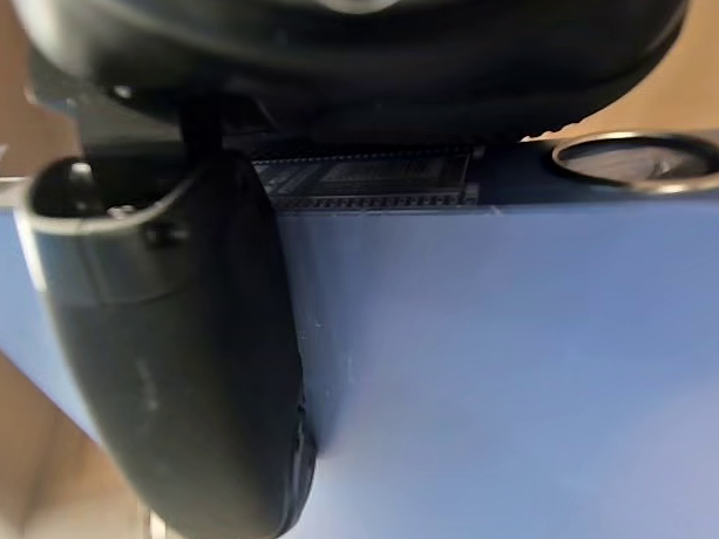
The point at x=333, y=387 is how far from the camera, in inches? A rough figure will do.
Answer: It's 3 inches away.
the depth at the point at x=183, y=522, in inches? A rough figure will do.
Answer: It's about 3 inches away.
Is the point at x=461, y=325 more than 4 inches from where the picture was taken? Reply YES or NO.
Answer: NO
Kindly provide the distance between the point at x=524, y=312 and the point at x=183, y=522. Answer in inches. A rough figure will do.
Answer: Approximately 3 inches.
